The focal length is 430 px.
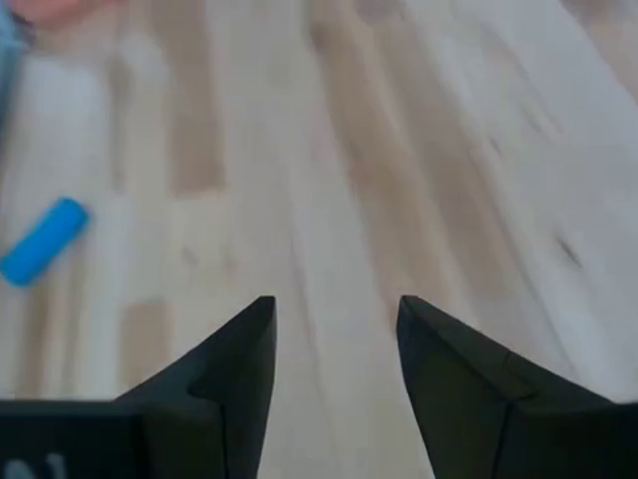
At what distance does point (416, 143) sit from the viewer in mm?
290

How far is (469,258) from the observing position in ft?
0.807

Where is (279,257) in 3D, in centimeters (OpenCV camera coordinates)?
(-2.6, 1.2, 27.8)

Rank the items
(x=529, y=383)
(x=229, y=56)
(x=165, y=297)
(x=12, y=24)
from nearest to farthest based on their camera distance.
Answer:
(x=529, y=383) < (x=165, y=297) < (x=229, y=56) < (x=12, y=24)

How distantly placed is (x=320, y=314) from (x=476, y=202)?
4.45 inches

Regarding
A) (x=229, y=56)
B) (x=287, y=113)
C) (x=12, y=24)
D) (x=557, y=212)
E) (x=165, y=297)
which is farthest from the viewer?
(x=12, y=24)

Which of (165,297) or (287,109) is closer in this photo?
(165,297)

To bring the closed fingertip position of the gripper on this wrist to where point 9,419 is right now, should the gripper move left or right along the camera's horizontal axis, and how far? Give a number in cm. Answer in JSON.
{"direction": "left", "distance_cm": 3.0}

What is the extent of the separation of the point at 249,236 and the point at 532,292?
0.565ft

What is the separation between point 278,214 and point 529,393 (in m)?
0.241

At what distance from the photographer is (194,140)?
1.140 ft

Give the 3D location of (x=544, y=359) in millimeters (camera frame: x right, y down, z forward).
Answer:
(109, 58, 214)

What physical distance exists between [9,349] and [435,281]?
304 millimetres

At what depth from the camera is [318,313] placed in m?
0.255

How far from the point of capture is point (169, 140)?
35.6cm

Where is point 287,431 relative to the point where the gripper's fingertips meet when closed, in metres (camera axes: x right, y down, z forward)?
(-0.021, 0.084, 0.119)

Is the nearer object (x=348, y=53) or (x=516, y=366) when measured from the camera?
(x=516, y=366)

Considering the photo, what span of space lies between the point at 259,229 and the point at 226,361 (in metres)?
0.225

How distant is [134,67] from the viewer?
42.0 cm

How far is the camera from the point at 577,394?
63 mm

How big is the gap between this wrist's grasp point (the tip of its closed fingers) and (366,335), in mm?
138

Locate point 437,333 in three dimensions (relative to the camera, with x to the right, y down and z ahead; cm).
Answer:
(2.3, 1.8, 8.4)

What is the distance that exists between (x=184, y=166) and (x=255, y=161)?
0.063 m

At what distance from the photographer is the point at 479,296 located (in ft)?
0.774

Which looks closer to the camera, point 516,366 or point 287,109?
point 516,366

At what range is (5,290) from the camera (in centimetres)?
33.0

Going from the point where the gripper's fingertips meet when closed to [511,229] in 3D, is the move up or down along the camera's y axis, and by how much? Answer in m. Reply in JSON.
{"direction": "up", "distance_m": 0.025}
